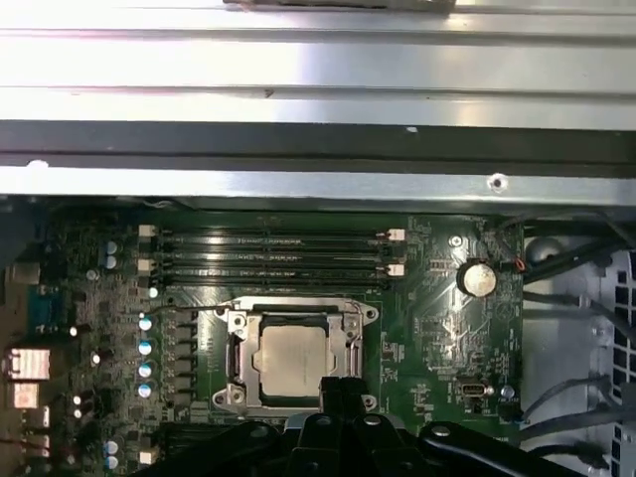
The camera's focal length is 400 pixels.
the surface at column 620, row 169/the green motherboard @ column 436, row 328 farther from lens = green motherboard @ column 436, row 328
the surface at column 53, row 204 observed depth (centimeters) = 21
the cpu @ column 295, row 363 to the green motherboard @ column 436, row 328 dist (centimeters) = 9
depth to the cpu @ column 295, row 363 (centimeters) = 24
